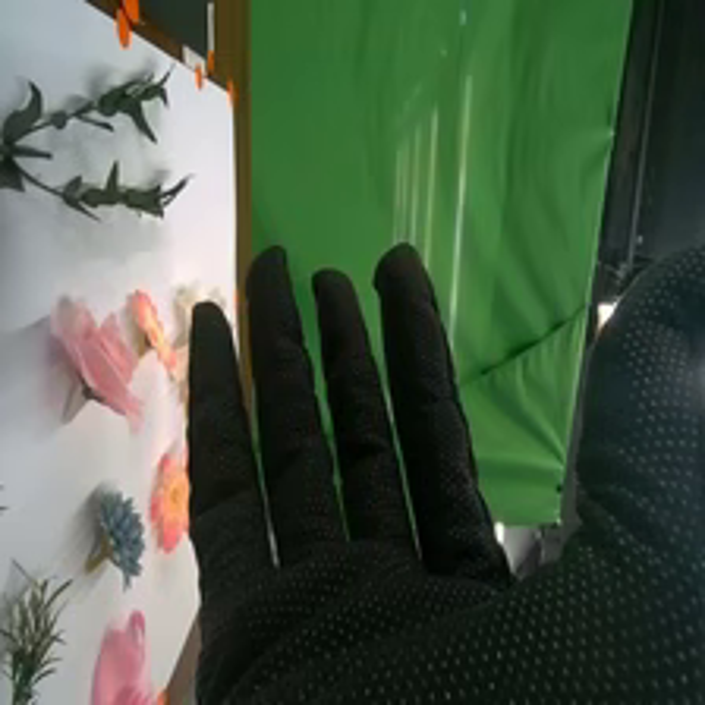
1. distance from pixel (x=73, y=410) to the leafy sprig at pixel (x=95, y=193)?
I'd say 7cm.
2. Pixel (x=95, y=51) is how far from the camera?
21cm.
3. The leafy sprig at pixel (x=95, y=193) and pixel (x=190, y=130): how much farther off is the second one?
Roughly 11cm farther from the camera.
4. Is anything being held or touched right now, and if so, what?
Nothing that can be seen
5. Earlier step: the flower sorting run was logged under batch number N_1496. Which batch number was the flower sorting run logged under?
It was logged under batch number N_1496.
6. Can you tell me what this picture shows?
A black dotted glove is held up in front of a smooth green sheet, with artificial-looking flowers and leafy sprigs spread over a white surface on the left.
